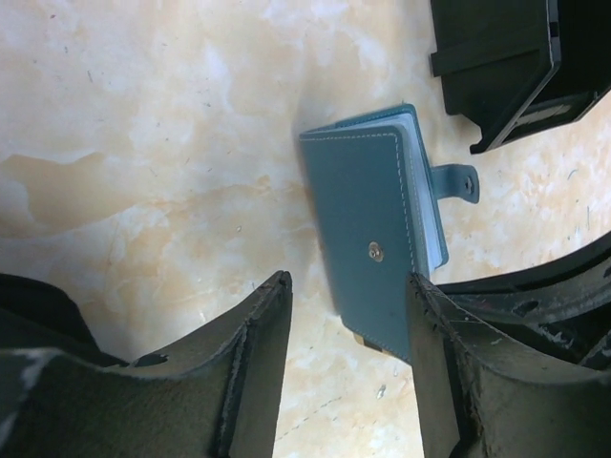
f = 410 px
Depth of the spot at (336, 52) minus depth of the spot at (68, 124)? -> Around 53 mm deeper.
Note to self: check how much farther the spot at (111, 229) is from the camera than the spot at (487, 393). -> Something like 114 mm.
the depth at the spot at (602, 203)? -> It's about 379 mm away.
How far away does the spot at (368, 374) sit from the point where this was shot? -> Around 248 mm.
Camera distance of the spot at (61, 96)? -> 161 mm or so.
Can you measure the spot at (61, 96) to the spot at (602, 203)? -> Close to 443 mm.
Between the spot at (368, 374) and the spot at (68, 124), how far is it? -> Just about 199 mm.
